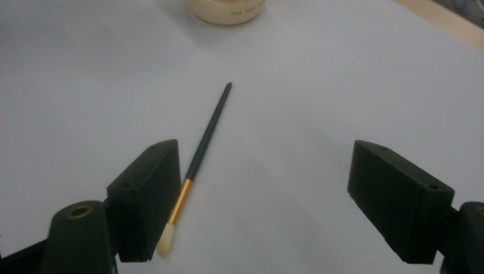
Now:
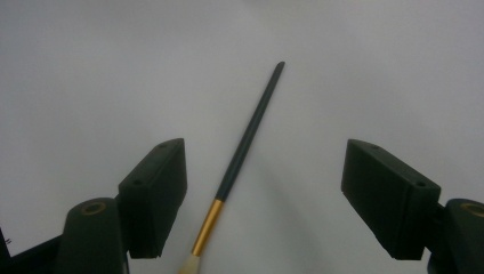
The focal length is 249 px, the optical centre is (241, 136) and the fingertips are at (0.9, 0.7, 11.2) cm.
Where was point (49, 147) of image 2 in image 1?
[43, 154]
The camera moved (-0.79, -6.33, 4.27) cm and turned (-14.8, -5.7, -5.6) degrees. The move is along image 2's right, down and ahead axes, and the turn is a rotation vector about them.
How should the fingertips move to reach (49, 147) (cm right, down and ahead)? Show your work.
Same point in image 1: (43, 154)
Lens distortion: small
Corrected for the turn = (43, 154) rotated by (14.8, 5.7, 5.6) degrees = (79, 73)
Disparity in y = 73 - 147 = -74 px
Pixels from centre = 73 - 136 = -63 px
Depth = (focal length × move down - pixels from centre × move ahead) / disparity = (249 × (-6.33) - (-63) × 4.27) / (-74) = (-1576.17 - (-269.01)) / (-74) = -1307.16 / (-74) = 17.7 cm
Right of the camera ≈ -13.8 cm
Down from the camera ≈ 0.8 cm
Offset = (right, down, depth) - fingertips = (-13.8, 0.8, 17.7) - (0.9, 0.7, 11.2) = (-14.7, 0.1, 6.5) cm
Between the fingers? no
